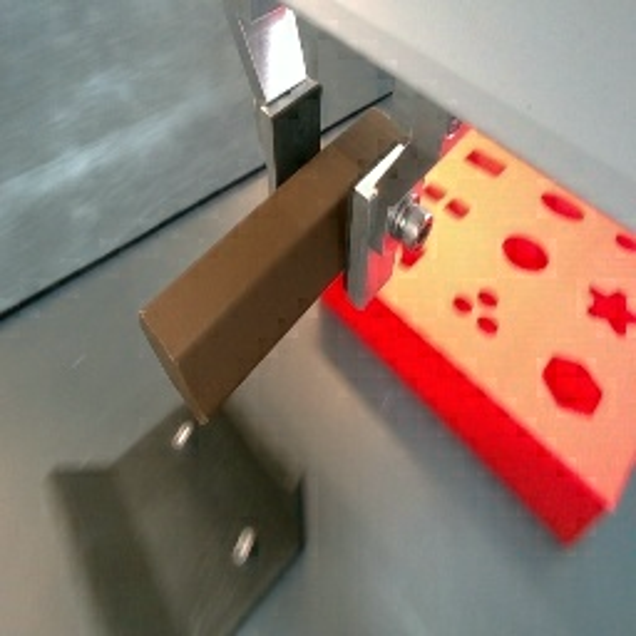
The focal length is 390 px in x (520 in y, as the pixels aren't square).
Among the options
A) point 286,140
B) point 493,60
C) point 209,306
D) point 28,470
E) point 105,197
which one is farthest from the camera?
point 105,197

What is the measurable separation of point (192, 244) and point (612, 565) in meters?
0.384

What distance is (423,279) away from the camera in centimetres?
29.4

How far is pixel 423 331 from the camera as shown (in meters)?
0.268

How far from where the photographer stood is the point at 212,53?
441mm

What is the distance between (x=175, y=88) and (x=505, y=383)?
1.277 ft

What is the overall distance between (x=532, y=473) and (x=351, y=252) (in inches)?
7.25

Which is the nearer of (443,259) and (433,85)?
(433,85)

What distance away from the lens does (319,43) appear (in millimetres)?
510

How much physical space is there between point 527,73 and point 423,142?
0.171 feet

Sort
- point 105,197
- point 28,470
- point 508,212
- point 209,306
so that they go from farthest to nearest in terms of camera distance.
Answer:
point 105,197, point 508,212, point 28,470, point 209,306

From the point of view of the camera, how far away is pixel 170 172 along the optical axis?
41.0 cm

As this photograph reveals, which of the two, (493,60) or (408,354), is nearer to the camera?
(493,60)

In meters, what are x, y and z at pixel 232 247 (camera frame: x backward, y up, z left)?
(-0.118, 0.016, 0.024)

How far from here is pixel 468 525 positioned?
249mm

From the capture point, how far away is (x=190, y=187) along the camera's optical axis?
0.418 m

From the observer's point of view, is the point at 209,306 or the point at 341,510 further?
the point at 341,510

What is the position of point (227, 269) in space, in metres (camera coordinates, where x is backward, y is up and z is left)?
(-0.115, 0.011, 0.025)

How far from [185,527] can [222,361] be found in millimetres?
164

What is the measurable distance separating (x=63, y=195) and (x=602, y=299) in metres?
0.463

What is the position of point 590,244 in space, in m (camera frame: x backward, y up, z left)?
(-0.313, 0.045, -0.228)

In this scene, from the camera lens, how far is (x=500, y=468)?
0.853 feet

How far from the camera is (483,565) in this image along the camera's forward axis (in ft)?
0.777
